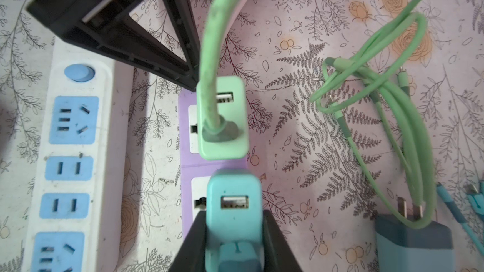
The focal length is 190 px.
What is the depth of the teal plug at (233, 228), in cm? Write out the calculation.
Physical size ~ 2.4 cm
Endpoints: (207, 228), (261, 228)
Apparent size = 261 - 207 = 54 px
Depth = focal length * physical size / apparent size = 190 * 2.4 / 54 = 8.4 cm
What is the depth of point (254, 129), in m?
0.17
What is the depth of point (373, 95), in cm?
17.3
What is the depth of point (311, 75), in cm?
17.8
